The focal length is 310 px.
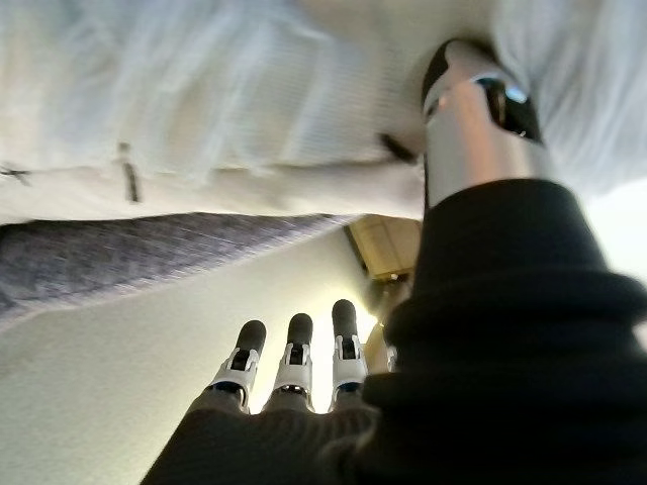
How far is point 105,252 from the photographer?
9.48 inches

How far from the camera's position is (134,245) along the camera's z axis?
0.793 feet

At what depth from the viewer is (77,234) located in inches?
9.43

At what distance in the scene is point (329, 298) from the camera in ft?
4.331

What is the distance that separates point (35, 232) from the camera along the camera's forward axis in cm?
24.0

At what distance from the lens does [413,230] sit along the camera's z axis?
1413 mm

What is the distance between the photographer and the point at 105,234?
23.9 cm

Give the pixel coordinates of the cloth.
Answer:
[202, 101]
